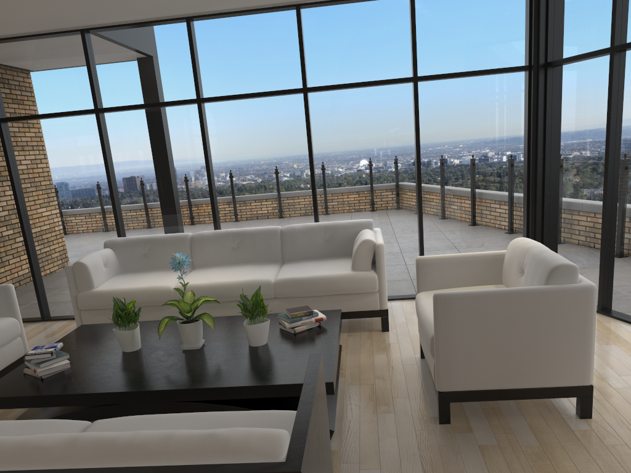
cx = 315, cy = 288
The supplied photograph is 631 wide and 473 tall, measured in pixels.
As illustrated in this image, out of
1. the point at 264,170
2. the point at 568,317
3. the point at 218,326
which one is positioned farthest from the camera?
the point at 264,170

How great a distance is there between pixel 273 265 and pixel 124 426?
9.25 feet

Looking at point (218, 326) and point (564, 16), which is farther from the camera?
point (564, 16)

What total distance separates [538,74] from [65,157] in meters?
4.42

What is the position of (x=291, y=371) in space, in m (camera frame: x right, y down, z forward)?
(-0.13, 0.46, 3.01)

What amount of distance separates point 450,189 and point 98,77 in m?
3.45

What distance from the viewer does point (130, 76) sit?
5045 mm

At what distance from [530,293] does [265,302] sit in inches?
90.9

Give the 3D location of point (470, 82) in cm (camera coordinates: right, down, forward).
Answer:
(138, -183, 483)

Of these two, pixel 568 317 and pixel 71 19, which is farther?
pixel 71 19

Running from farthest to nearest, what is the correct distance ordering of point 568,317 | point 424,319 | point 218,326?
point 218,326 → point 424,319 → point 568,317

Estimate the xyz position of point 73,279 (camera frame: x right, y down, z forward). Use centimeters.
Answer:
(-205, -7, 461)

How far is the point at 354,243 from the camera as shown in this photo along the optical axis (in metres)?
4.73

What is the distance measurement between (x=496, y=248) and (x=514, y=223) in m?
0.28

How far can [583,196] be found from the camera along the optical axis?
4523 mm

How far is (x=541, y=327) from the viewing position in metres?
2.81

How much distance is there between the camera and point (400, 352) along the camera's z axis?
405 cm

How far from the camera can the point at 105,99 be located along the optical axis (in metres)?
5.12

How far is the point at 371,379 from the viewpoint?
11.9 feet

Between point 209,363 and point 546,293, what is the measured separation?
1.90 metres

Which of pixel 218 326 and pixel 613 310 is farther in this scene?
pixel 613 310

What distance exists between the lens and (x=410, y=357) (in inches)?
155

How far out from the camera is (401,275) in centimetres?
534
